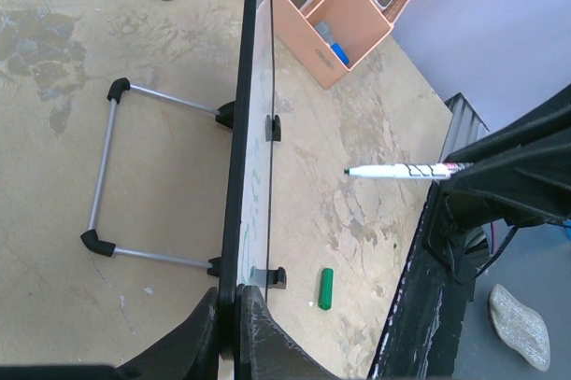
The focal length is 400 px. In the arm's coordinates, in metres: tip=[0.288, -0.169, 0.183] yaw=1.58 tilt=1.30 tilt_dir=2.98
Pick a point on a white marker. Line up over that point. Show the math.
White marker: at (439, 172)
Spot straight below the gripper: (117, 347)
Offset right in the picture: about 0.143 m
Offset up in the picture: about 0.100 m
Picture right, in the arm's axes = (cos(yaw), sin(yaw)) = (cos(1.58), sin(1.58)) = (-0.009, 1.000)
Picture up, in the arm's axes = (-sin(yaw), cos(yaw)) = (-1.000, -0.009)
Move = offset right * picture right + offset up * picture up = 0.143 * (-0.009, 1.000) + 0.100 * (-1.000, -0.009) = (-0.101, 0.142) m
New position = tip + move = (0.288, -0.169) + (-0.101, 0.142) = (0.187, -0.027) m
Distance to move = sqrt((-0.101)^2 + 0.142^2) = 0.174 m
Lined up to begin with (within 0.02 m)? 0.174 >= 0.02, so no
